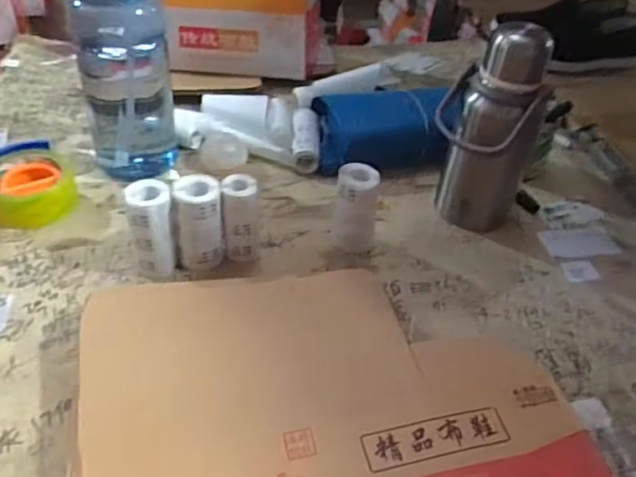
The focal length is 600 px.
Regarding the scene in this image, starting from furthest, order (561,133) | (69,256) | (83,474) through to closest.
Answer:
(561,133) > (69,256) > (83,474)

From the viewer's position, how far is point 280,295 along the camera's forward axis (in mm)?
621

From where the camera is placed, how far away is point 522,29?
0.647 m

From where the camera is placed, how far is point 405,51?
4.435 ft

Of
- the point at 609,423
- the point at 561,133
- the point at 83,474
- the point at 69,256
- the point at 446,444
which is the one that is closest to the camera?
the point at 83,474

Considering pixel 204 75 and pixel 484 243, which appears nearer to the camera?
pixel 484 243

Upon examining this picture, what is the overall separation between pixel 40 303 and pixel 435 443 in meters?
0.424

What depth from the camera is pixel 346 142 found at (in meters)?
0.824

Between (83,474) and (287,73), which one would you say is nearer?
(83,474)

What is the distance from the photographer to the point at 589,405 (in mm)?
608

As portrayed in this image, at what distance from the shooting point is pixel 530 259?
0.749m

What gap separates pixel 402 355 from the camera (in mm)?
567

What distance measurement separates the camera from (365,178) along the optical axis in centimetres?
67.4

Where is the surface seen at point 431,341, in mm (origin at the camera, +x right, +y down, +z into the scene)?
(123, 112, 650)

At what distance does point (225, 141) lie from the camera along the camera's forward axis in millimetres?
850

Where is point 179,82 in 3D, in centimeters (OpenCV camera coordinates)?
(-24.8, -27.9, 107.6)

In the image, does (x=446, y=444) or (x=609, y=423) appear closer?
(x=446, y=444)

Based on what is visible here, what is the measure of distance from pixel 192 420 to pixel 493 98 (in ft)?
1.538

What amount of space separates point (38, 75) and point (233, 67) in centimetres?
35.3

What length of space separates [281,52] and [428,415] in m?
0.711

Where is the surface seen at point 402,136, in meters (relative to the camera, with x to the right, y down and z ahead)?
(0.120, -0.144, 0.849)

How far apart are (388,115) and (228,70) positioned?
34.6cm

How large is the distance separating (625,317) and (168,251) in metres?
0.528
